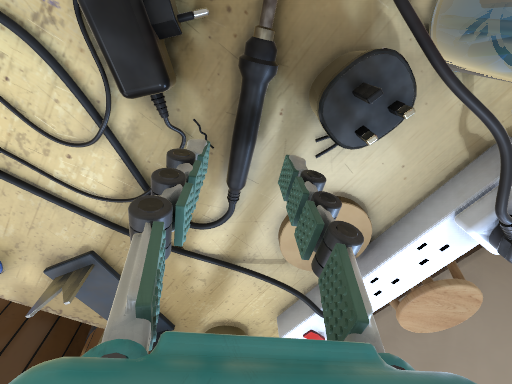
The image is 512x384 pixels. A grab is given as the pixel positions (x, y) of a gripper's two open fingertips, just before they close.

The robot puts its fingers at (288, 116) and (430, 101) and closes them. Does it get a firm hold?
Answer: Yes

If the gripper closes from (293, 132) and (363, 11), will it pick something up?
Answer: No

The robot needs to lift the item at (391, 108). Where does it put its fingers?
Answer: [[325, 155], [406, 29]]

